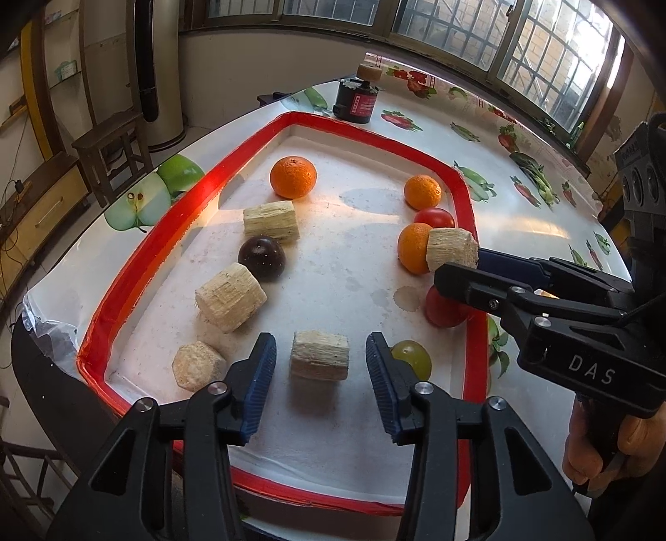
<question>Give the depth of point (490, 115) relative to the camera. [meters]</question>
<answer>0.448 meters.</answer>
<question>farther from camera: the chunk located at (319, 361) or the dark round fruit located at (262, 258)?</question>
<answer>The dark round fruit.</answer>
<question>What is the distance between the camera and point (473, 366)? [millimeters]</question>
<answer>126 millimeters.</answer>
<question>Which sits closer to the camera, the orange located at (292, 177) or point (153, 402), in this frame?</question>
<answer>Point (153, 402).</answer>
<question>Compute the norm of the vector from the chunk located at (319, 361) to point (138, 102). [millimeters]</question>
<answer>1964 millimeters.</answer>
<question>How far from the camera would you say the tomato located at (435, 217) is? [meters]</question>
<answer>0.182 meters.</answer>
